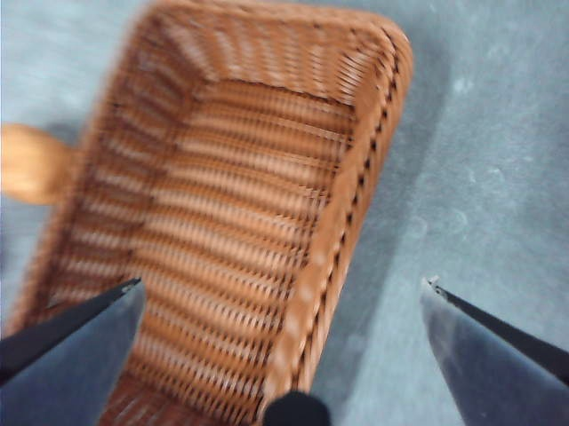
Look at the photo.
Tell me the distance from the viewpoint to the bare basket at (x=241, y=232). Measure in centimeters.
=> 27.6 cm
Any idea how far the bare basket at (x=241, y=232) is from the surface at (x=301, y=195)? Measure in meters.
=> 0.049 m
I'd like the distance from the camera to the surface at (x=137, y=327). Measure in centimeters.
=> 10.3 cm
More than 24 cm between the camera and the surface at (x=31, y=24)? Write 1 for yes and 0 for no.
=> 1
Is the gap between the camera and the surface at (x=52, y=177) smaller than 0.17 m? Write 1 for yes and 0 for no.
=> 0
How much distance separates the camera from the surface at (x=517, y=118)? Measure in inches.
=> 10.0 in
